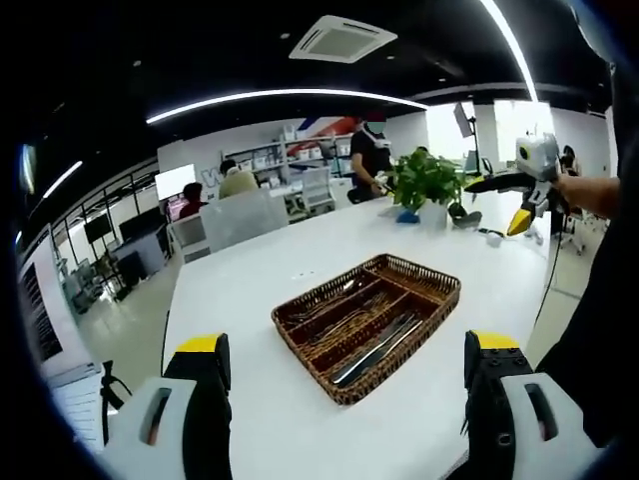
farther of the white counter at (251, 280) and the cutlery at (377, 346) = The white counter
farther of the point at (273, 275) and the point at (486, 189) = The point at (273, 275)
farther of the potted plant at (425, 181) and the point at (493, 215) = The point at (493, 215)
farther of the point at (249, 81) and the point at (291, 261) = The point at (249, 81)
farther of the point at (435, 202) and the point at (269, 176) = The point at (269, 176)
